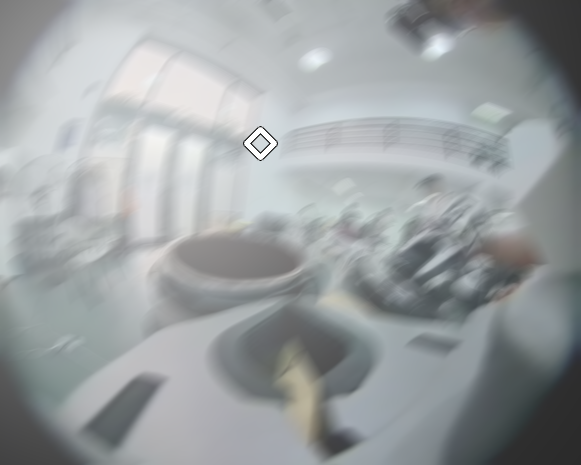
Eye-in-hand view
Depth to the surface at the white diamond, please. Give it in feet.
11.2
